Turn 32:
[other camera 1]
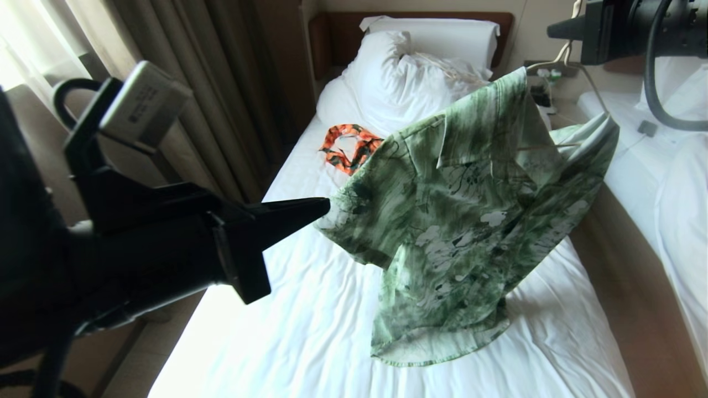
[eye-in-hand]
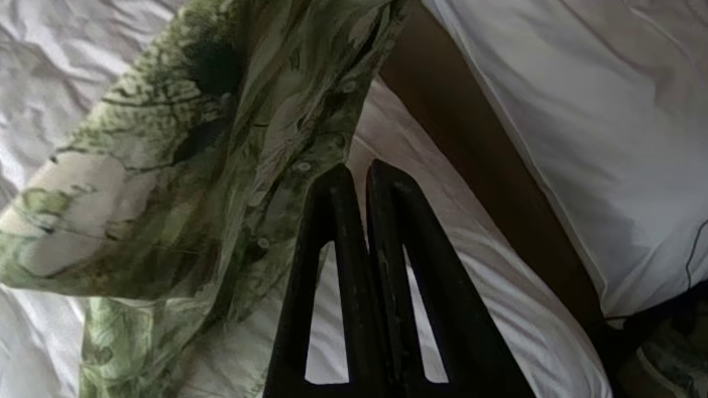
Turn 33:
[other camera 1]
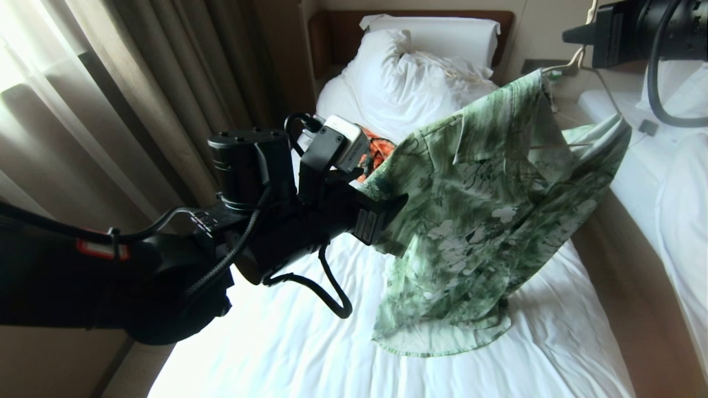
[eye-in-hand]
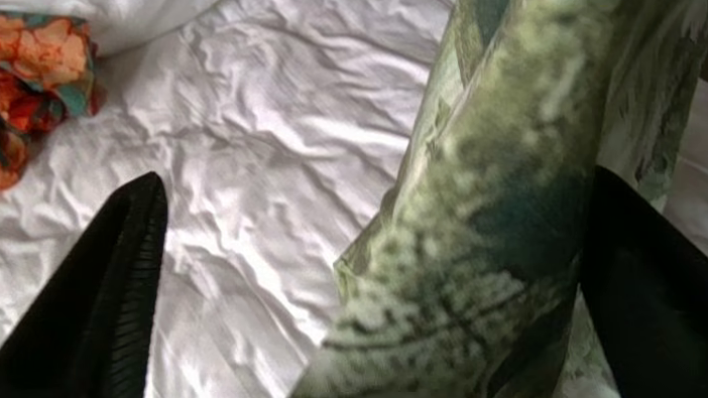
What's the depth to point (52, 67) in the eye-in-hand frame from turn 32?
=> 0.80 m
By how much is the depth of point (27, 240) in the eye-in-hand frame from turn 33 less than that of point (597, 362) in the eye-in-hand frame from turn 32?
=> 0.16 m
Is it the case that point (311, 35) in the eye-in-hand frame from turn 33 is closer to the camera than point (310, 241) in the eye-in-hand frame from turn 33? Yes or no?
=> no
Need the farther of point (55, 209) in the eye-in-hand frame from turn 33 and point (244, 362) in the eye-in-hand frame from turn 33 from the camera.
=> point (55, 209) in the eye-in-hand frame from turn 33
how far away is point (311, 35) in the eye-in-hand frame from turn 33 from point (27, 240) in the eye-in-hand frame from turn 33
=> 0.44 m
